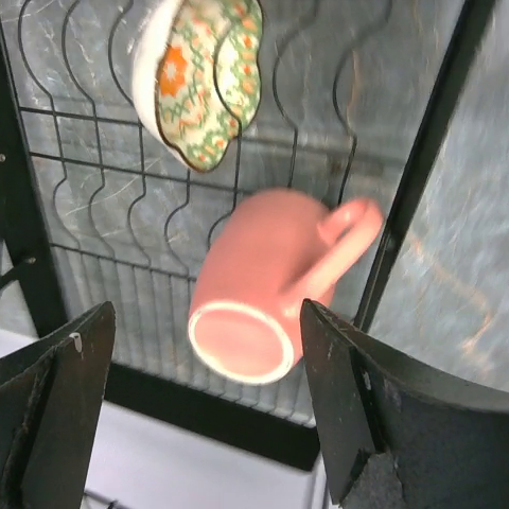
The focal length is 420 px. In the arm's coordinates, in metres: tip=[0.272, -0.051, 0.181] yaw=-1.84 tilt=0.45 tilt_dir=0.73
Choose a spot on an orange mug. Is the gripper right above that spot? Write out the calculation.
Orange mug: at (282, 251)
Going straight down, the gripper lands at: (305, 141)
Gap right in the picture ~ 0.009 m (measured in the arm's xy plane; from this camera angle, the point appears left of the landing spot)
Gap up in the picture ~ -0.026 m
Picture right, in the arm's axes = (cos(yaw), sin(yaw)) = (cos(-1.84), sin(-1.84)) = (-0.266, -0.964)
Picture up, in the arm's axes = (-sin(yaw), cos(yaw)) = (0.964, -0.266)
Move = gap right * picture right + gap up * picture up = 0.009 * (-0.266, -0.964) + (-0.026) * (0.964, -0.266) = (-0.027, -0.002) m
Target = tip + move = (0.272, -0.051) + (-0.027, -0.002) = (0.245, -0.053) m
Length of the move = sqrt((-0.027)**2 + (-0.002)**2) = 0.027 m
Lined up (within 0.02 m)? 0.027 >= 0.02, so no
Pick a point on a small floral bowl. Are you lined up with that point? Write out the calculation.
Small floral bowl: at (199, 45)
Going straight down, the gripper lands at: (305, 141)
Gap right in the picture ~ -0.067 m
Gap up in the picture ~ 0.057 m
Picture right, in the arm's axes = (cos(yaw), sin(yaw)) = (cos(-1.84), sin(-1.84)) = (-0.266, -0.964)
Picture up, in the arm's axes = (-sin(yaw), cos(yaw)) = (0.964, -0.266)
Move = gap right * picture right + gap up * picture up = -0.067 * (-0.266, -0.964) + 0.057 * (0.964, -0.266) = (0.073, 0.049) m
Target = tip + move = (0.272, -0.051) + (0.073, 0.049) = (0.345, -0.002) m
Length of the move = sqrt(0.073**2 + 0.049**2) = 0.088 m
Lined up (within 0.02 m)? 0.088 >= 0.02, so no
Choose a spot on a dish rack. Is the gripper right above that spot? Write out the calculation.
Dish rack: at (105, 220)
Going straight down, the gripper lands at: (305, 141)
Gap right in the picture ~ -0.164 m
Gap up in the picture ~ -0.090 m
Picture right, in the arm's axes = (cos(yaw), sin(yaw)) = (cos(-1.84), sin(-1.84)) = (-0.266, -0.964)
Picture up, in the arm's axes = (-sin(yaw), cos(yaw)) = (0.964, -0.266)
Move = gap right * picture right + gap up * picture up = -0.164 * (-0.266, -0.964) + (-0.090) * (0.964, -0.266) = (-0.043, 0.182) m
Target = tip + move = (0.272, -0.051) + (-0.043, 0.182) = (0.229, 0.131) m
Length of the move = sqrt((-0.043)**2 + 0.182**2) = 0.187 m
Lined up (within 0.02 m)? 0.187 >= 0.02, so no
